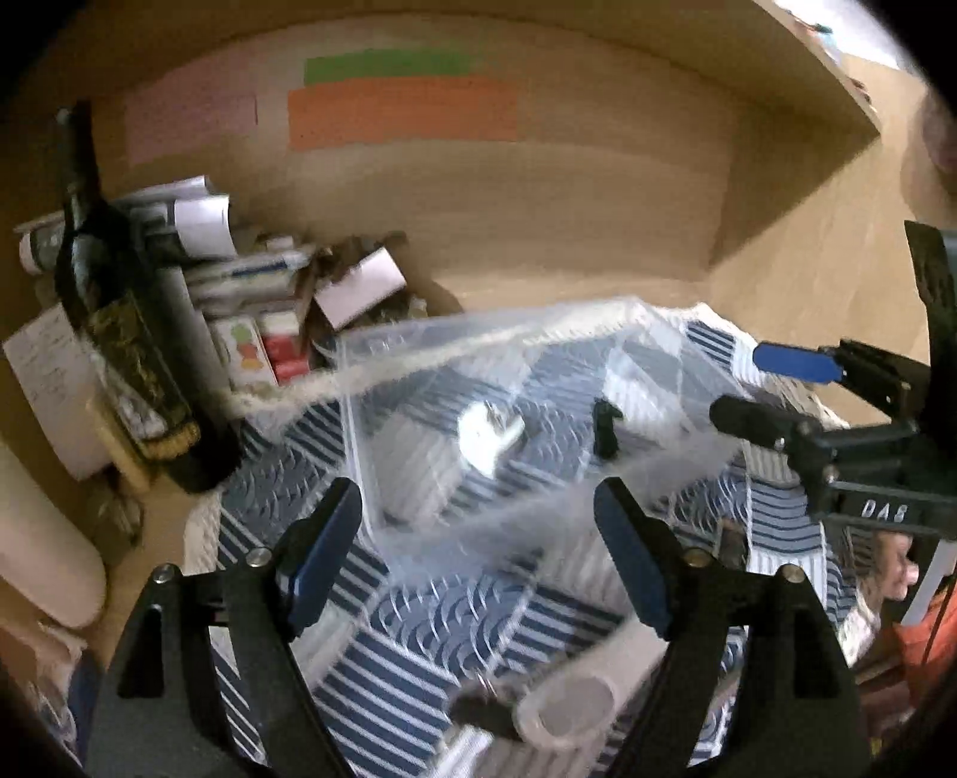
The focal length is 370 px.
Now find how far the blue-and-white patterned cloth near (407, 677) is from the white plug near (488, 434). Use millimeters. Just the number.
154
Is the white plug's width under 20 millimeters?
Nope.
Ranking the blue-and-white patterned cloth and the white plug by distance from the camera, which comes out farther?
white plug
